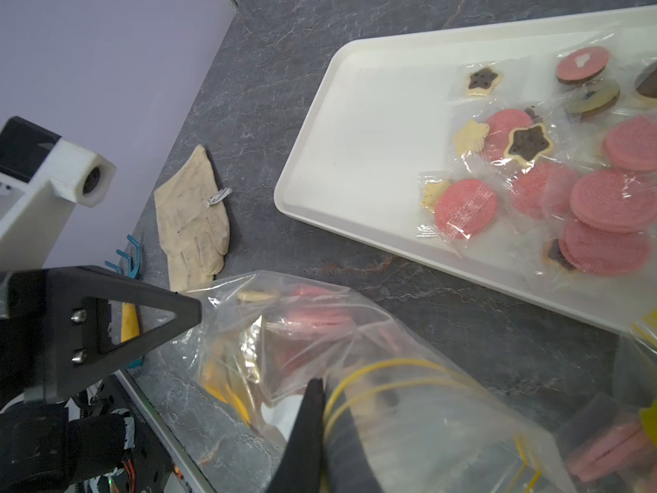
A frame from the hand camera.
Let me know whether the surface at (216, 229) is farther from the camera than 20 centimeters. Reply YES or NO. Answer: YES
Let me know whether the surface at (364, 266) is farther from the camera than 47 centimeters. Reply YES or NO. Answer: NO
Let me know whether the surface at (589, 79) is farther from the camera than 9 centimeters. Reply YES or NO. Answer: YES
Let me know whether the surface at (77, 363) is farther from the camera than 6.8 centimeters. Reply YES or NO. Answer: YES
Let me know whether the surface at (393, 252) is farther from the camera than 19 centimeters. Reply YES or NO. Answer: YES
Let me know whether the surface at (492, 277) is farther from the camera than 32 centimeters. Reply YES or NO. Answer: NO
